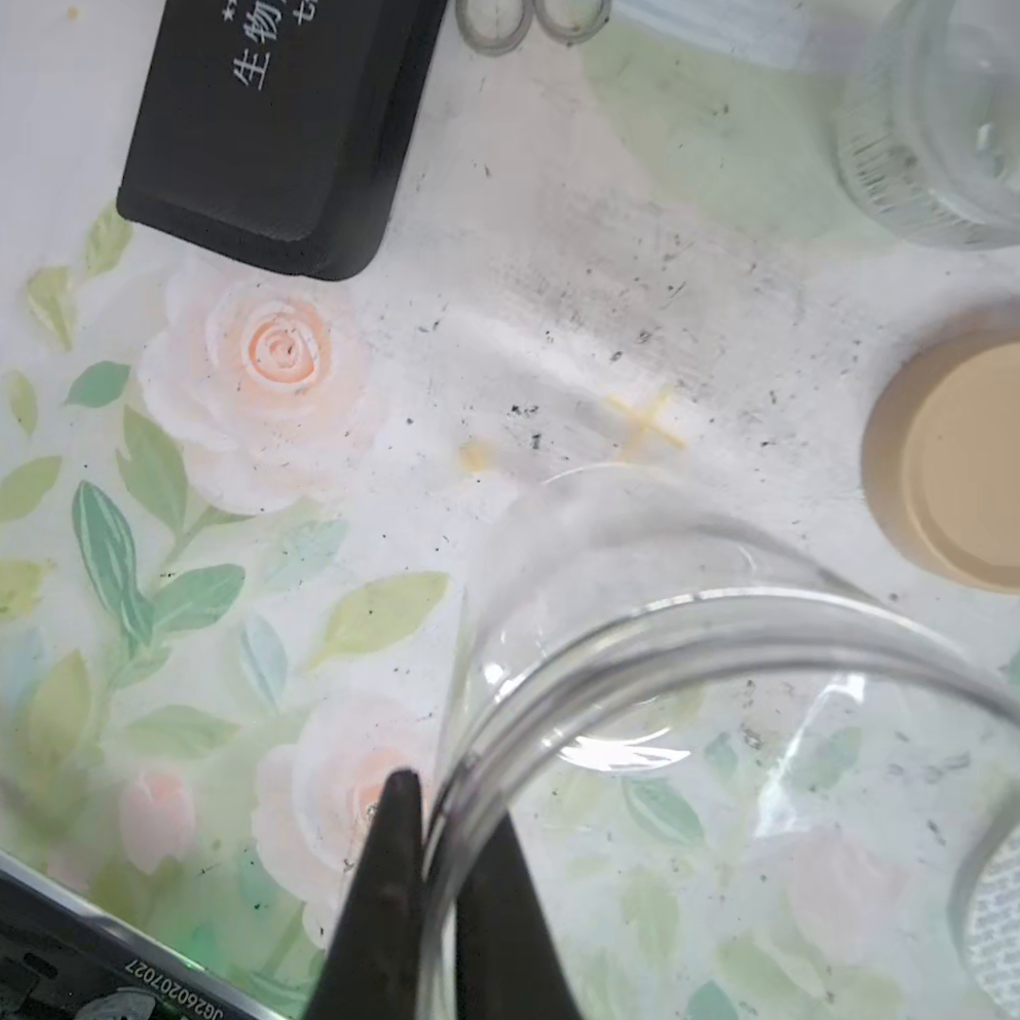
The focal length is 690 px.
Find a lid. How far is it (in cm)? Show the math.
Position in the image: (1012, 460)
Edge pixels: (1009, 338), (1009, 591)
Apparent size = 591 - 338 = 253 px
Physical size ~ 8.0 cm
Depth = focal length * physical size / apparent size = 690 * 8.0 / 253 = 21.8 cm
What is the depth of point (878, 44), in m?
0.213
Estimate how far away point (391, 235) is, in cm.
25.4
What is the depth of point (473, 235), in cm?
25.2
